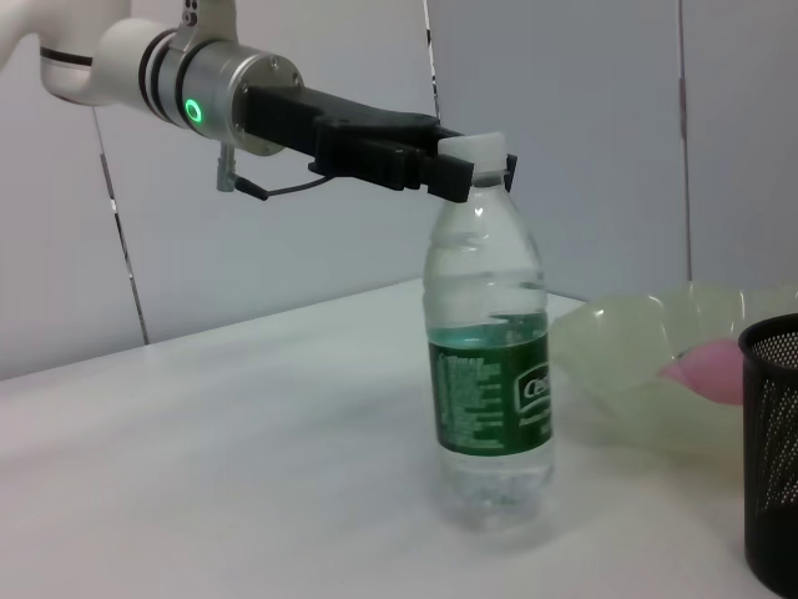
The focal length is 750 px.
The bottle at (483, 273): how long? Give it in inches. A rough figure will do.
Roughly 8 inches.

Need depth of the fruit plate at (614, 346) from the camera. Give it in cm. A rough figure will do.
Roughly 55 centimeters.

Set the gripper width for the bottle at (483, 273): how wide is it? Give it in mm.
Roughly 60 millimeters.

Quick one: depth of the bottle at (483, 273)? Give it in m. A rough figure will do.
Roughly 0.36 meters.

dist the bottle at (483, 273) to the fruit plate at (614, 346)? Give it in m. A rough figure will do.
Roughly 0.23 meters.

